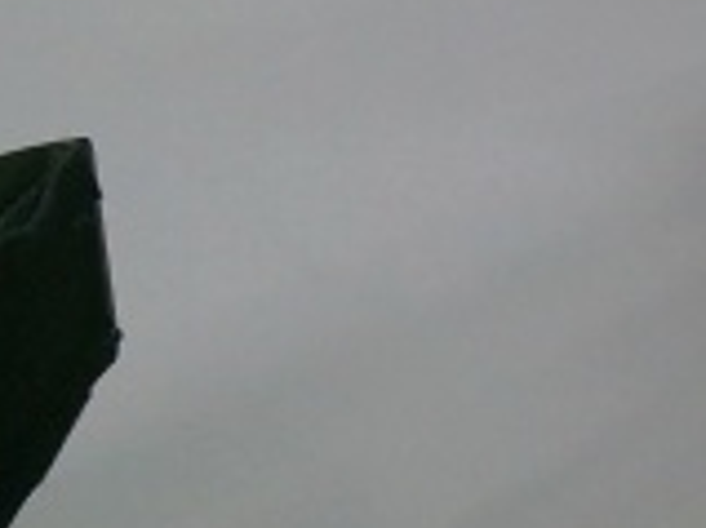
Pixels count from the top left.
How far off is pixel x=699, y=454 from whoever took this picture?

around 0.242 meters

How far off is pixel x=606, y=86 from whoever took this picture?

around 0.320 meters

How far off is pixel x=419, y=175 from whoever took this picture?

around 0.283 meters

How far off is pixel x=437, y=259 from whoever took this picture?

around 0.266 meters

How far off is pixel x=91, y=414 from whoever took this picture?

around 0.227 meters

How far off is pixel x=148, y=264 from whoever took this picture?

around 0.252 meters

